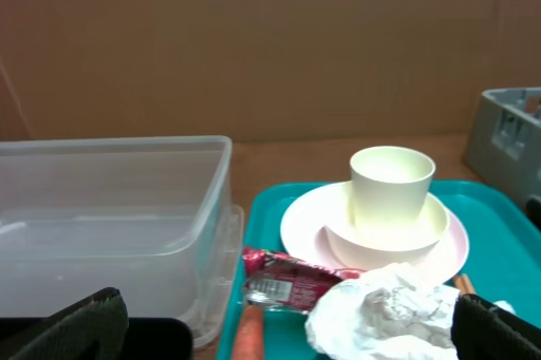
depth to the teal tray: 320 millimeters
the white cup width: 68 millimeters
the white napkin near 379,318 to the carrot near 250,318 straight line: 107 millimeters
